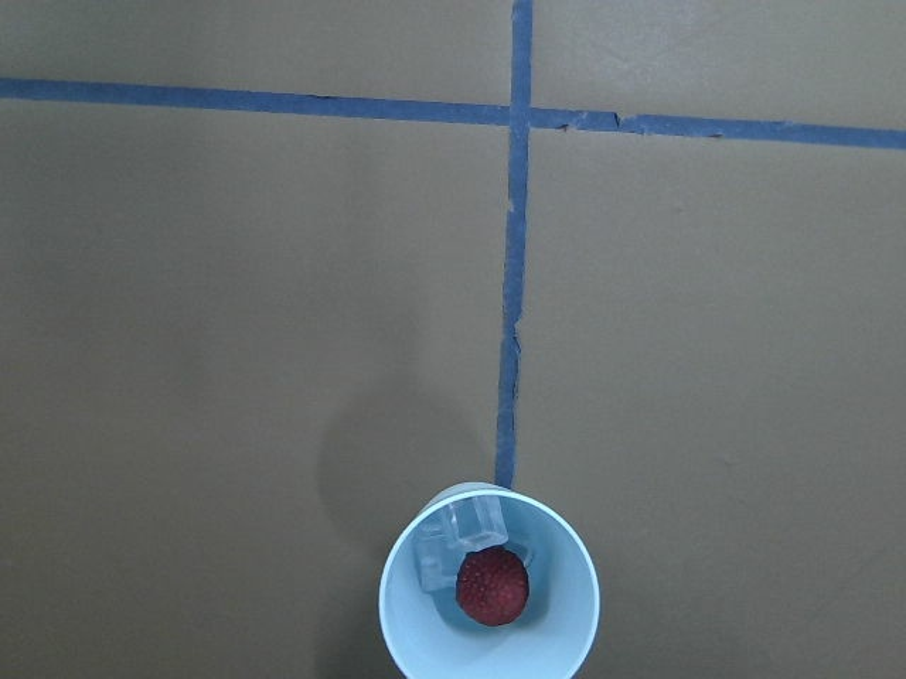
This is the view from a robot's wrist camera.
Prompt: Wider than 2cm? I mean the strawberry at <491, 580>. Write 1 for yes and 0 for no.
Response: 1

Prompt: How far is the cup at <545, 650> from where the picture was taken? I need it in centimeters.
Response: about 25.5cm

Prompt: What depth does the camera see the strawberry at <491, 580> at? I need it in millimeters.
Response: about 288mm

